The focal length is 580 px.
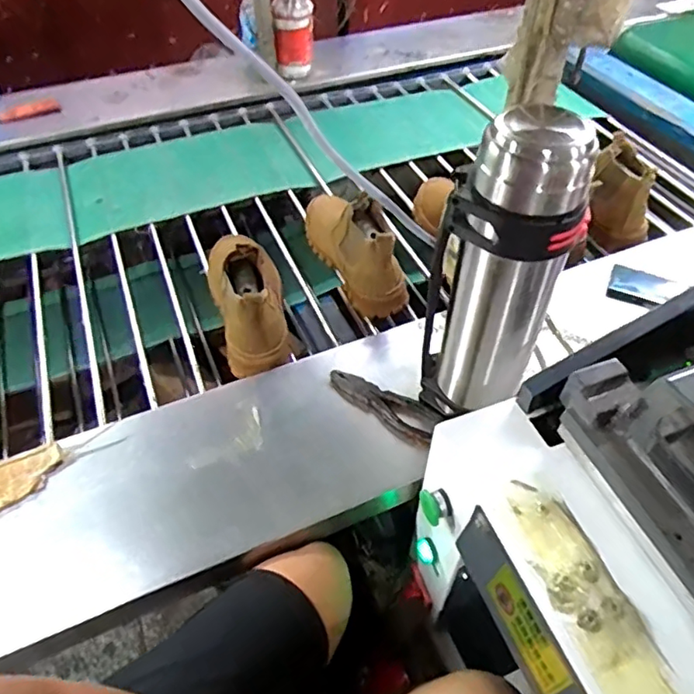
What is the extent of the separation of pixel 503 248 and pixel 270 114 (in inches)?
42.28

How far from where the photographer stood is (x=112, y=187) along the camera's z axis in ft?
3.959

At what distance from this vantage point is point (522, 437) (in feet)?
1.922

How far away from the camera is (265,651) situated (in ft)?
1.894

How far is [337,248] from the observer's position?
0.989 m

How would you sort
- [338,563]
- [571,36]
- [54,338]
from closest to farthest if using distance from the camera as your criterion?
[571,36], [338,563], [54,338]

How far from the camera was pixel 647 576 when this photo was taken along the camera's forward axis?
503 mm

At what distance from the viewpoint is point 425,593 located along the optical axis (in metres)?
0.809

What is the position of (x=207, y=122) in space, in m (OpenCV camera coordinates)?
(-0.337, -0.546, 1.392)

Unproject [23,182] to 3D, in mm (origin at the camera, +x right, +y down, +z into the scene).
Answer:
(-680, -348, 1219)

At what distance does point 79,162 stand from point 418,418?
0.966m

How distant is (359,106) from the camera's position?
158.2 centimetres

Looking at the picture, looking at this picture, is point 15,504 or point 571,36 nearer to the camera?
point 571,36

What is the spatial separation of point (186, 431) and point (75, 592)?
0.717ft

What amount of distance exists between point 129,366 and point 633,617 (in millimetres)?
1189

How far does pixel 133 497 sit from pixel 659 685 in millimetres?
574

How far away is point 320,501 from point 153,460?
0.223 meters

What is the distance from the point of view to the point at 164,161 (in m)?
1.278

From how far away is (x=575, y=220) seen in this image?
524 mm

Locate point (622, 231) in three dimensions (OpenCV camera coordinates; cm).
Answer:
(51.9, -21.7, 107.2)

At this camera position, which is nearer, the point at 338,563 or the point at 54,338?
the point at 338,563

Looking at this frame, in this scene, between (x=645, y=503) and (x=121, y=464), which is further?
(x=121, y=464)

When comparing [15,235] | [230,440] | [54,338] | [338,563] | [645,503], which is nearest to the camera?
[645,503]
